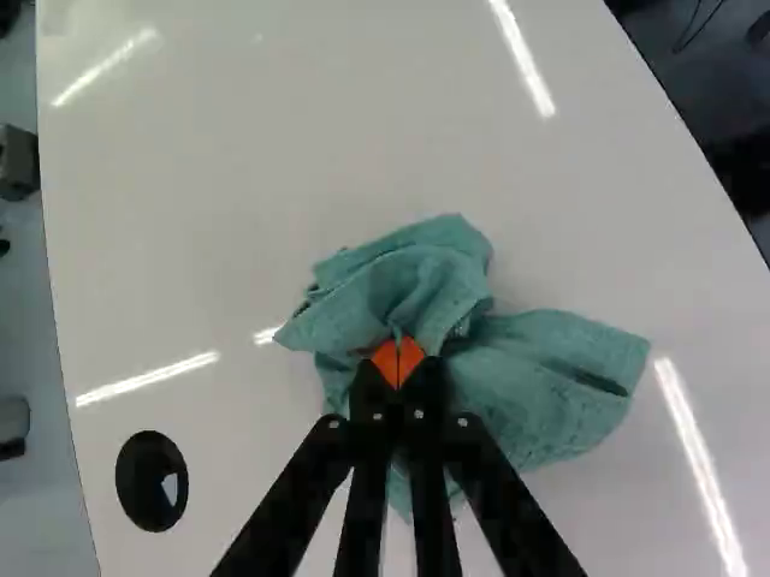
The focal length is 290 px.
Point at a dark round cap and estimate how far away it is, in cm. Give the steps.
Location: (152, 482)
Edge pixels: (151, 430), (151, 531)
Span in the image = 531 - 430 = 101 px
Real span ~ 8.7 cm
Distance from the camera = focal length * real span / span in the image = 290 * 8.7 / 101 = 25.0 cm
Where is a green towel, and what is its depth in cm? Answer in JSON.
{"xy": [415, 283], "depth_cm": 16.6}
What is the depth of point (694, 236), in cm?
18.4
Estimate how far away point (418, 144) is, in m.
0.229
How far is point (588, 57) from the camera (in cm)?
21.0
